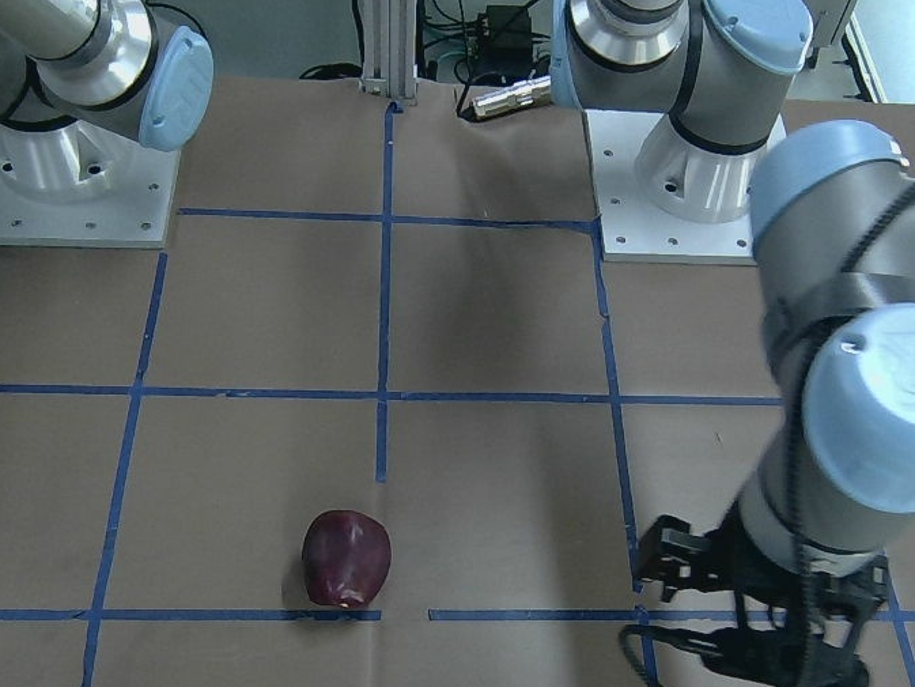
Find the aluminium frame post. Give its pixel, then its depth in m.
(390, 4), 1.089 m
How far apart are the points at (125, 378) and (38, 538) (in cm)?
18.9
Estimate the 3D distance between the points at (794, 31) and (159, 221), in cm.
69.3
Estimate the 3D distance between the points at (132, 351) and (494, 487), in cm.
40.4
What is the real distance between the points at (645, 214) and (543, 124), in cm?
18.6
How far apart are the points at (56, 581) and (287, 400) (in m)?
0.277
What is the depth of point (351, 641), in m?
0.839
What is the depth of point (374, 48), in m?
1.132
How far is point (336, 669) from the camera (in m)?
0.826
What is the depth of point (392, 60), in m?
1.149
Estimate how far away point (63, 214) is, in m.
1.052
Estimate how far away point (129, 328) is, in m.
0.998
